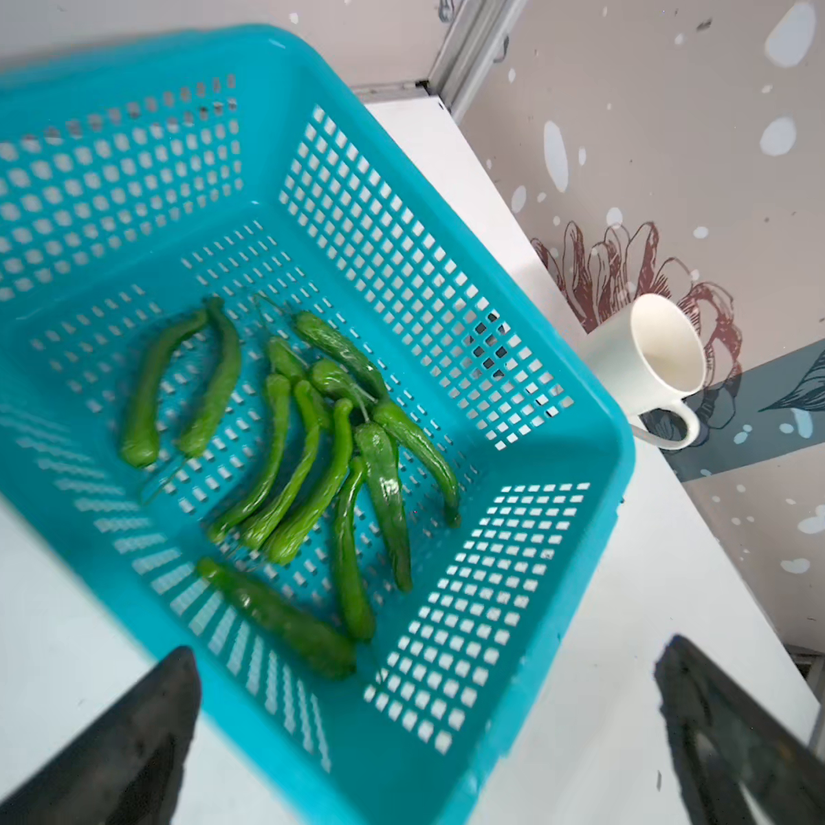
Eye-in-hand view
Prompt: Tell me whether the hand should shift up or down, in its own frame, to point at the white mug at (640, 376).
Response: down

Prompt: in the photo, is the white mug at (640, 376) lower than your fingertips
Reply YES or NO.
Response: NO

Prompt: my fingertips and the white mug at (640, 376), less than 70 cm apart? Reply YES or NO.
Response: YES

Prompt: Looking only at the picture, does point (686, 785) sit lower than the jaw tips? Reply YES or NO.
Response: YES

